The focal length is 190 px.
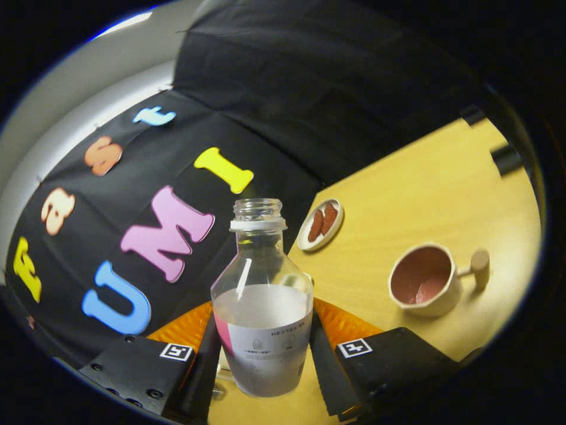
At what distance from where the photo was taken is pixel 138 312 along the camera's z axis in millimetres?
462

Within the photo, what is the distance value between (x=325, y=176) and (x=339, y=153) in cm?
19.8

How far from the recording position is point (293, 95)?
2.837 ft

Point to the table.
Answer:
[431,195]

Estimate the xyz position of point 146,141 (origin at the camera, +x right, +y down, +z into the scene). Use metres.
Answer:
(-0.707, -0.446, 0.768)

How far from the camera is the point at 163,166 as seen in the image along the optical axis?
756 millimetres

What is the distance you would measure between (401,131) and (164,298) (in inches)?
53.36

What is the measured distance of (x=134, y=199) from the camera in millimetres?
637

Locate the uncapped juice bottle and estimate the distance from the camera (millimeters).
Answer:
(263, 307), 85 millimeters

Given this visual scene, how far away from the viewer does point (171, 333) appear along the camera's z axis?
73mm

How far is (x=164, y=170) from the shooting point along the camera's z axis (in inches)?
29.51

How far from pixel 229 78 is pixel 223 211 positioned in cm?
95.5

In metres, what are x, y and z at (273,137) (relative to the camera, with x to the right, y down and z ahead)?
(-0.047, -0.516, 1.086)

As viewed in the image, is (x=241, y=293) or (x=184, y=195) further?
(x=184, y=195)

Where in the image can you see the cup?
(423, 281)

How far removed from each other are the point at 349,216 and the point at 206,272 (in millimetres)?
556

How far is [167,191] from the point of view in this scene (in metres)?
0.719

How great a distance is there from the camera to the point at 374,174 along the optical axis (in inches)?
24.32

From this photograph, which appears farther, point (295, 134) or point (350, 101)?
point (295, 134)

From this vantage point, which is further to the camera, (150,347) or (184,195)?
(184,195)
